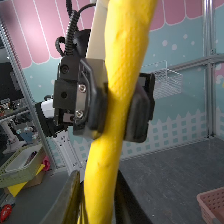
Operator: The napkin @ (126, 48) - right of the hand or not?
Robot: yes
